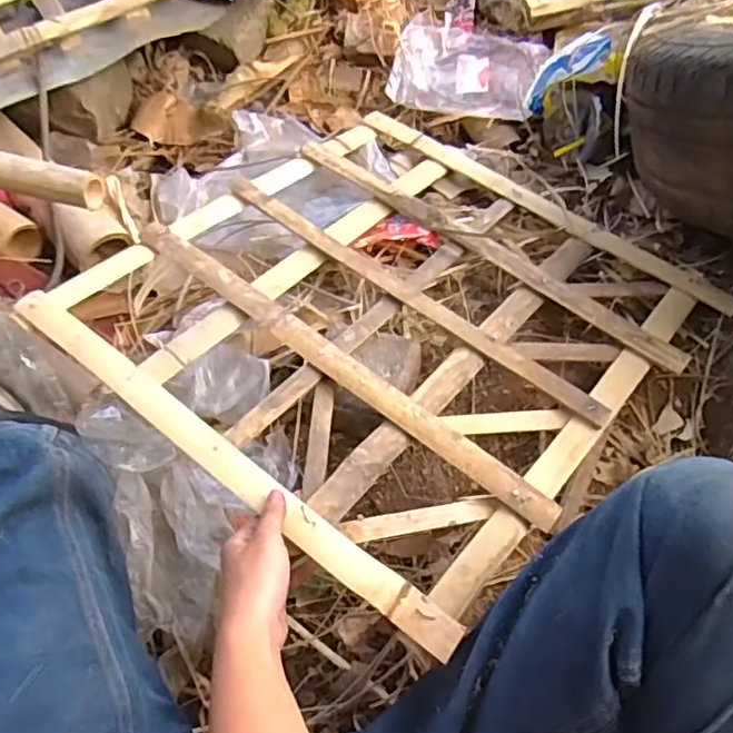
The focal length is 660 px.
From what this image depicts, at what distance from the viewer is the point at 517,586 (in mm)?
461

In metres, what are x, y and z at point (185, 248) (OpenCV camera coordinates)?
(-0.194, -0.127, 0.731)

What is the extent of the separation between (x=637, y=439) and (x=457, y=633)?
0.302m

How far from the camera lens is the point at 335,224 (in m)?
0.805

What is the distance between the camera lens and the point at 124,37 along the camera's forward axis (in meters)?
0.871

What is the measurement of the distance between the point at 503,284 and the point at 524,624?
440 millimetres

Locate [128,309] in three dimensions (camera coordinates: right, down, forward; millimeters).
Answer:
(-277, -66, 799)

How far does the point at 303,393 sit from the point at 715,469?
0.367 meters

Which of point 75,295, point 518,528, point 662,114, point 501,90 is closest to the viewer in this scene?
point 518,528

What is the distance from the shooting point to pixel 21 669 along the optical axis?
1.481 feet

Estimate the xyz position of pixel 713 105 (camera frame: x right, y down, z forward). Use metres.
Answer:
(0.307, -0.231, 0.567)

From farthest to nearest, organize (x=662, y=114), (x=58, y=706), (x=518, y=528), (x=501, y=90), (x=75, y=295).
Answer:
(x=501, y=90) → (x=75, y=295) → (x=662, y=114) → (x=518, y=528) → (x=58, y=706)

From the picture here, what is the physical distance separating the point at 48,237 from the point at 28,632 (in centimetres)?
52.0

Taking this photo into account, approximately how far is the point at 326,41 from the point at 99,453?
707mm

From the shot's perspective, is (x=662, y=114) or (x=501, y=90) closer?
(x=662, y=114)

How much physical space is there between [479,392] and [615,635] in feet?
1.179

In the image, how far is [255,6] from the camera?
99.8cm

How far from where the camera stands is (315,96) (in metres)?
0.997

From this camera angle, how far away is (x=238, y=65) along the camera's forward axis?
3.270 feet

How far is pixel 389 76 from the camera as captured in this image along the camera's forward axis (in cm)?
97.1

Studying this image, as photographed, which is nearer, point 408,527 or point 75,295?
point 408,527

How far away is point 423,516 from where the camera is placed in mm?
566

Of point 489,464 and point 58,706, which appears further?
point 489,464
